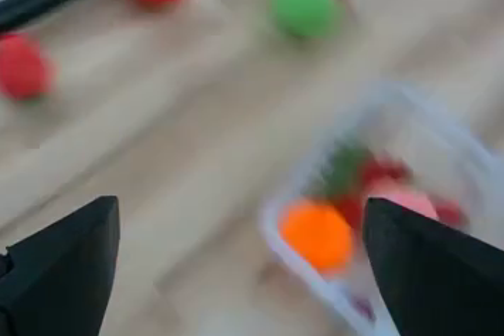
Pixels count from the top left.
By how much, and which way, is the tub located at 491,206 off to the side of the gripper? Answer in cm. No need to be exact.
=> The horizontal offset in the image from the tool tip to the tub located at 491,206 is 24 centimetres to the right.
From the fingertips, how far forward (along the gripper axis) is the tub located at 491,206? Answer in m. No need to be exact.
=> The approach depth from the fingertips to the tub located at 491,206 is about 0.26 metres.
